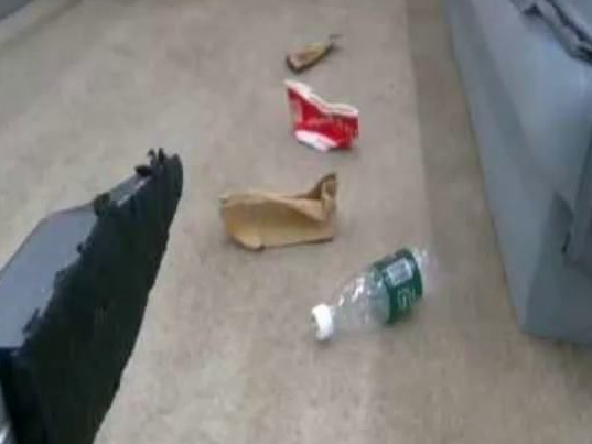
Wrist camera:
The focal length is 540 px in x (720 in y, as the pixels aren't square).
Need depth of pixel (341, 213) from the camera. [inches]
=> About 35.8in
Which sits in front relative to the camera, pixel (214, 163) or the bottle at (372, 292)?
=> The bottle at (372, 292)
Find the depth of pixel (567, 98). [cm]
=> About 55.2cm
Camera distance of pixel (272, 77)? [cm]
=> About 128.9cm
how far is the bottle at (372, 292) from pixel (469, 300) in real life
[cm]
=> About 16.2cm
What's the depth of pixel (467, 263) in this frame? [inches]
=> About 32.5in
